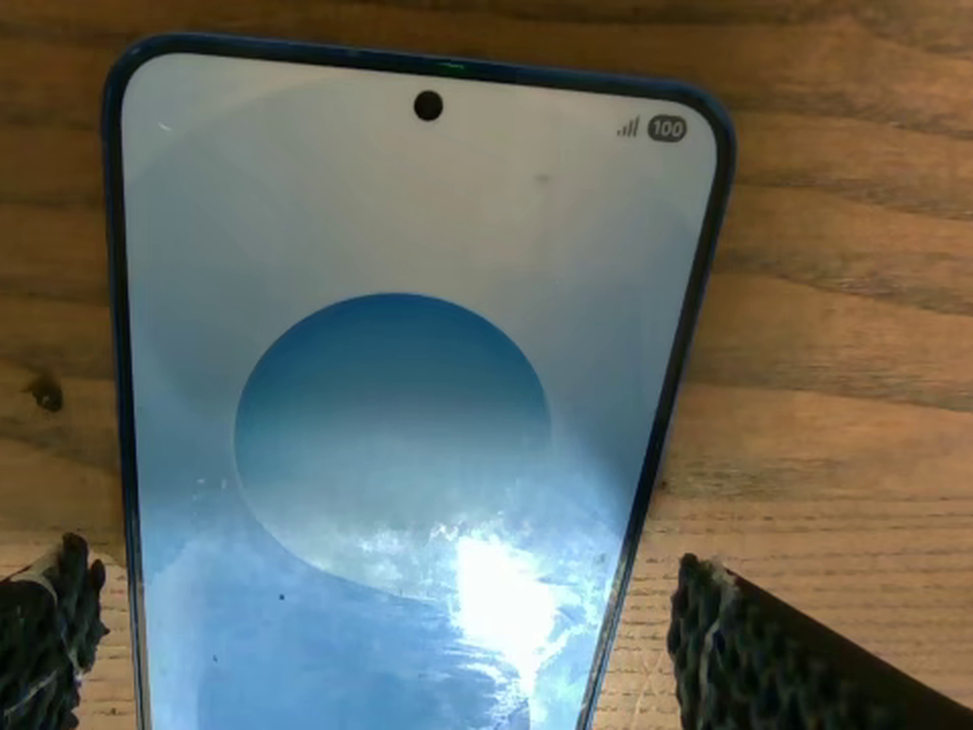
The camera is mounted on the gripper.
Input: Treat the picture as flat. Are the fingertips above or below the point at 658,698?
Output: above
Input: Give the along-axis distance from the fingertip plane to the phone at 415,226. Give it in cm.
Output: 1.6 centimetres
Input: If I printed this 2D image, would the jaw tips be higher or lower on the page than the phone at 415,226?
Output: lower
